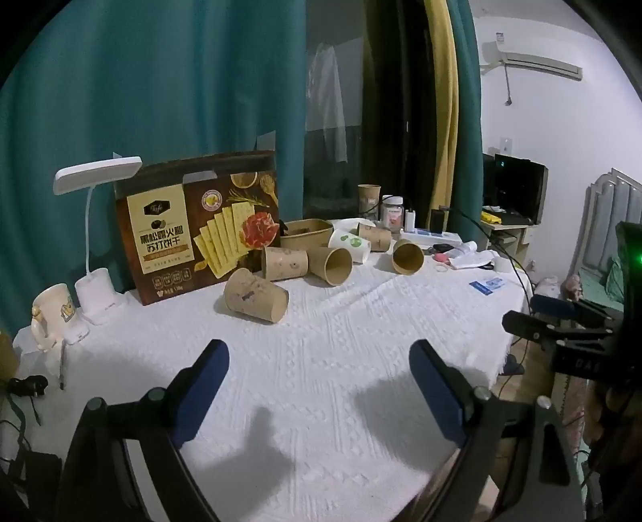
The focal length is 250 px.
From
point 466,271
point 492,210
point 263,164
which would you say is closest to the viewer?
point 263,164

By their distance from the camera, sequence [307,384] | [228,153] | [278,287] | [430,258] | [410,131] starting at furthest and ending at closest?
[410,131]
[430,258]
[228,153]
[278,287]
[307,384]

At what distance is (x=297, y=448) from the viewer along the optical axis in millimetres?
195

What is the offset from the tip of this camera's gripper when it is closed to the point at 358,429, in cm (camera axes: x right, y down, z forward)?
(4.2, 12.3, 8.4)

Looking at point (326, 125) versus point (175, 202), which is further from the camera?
point (326, 125)

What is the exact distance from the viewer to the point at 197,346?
0.32m

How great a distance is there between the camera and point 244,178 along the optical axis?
1.465 ft

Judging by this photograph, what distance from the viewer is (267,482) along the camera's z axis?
6.23 inches

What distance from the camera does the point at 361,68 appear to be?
1.05 m

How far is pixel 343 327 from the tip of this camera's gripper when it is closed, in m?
0.25

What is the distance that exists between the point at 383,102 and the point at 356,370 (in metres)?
1.33

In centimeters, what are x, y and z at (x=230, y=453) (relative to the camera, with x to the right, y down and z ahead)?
(-8.4, 17.4, 18.2)

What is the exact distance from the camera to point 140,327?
0.34 m

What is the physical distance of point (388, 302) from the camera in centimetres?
42.3

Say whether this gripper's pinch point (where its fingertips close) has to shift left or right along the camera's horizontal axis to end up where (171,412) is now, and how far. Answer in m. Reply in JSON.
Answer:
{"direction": "left", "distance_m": 0.043}

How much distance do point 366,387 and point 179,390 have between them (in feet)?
0.80

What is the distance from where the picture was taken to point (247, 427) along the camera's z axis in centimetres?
21.4

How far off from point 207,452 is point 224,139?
2.031 feet

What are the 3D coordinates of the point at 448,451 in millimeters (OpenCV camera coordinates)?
(132, 179, 175)

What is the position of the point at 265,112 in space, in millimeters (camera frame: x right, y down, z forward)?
(-126, -391, 494)

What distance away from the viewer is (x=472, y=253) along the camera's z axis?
0.57 metres

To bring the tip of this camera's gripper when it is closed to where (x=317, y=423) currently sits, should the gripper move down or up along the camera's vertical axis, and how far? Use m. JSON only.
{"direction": "down", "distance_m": 0.119}

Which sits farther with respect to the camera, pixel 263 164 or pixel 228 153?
pixel 263 164

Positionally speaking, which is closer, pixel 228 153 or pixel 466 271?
pixel 228 153

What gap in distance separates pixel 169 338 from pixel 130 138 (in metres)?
0.42

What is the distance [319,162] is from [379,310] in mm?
1275

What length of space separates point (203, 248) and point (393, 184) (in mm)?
1077
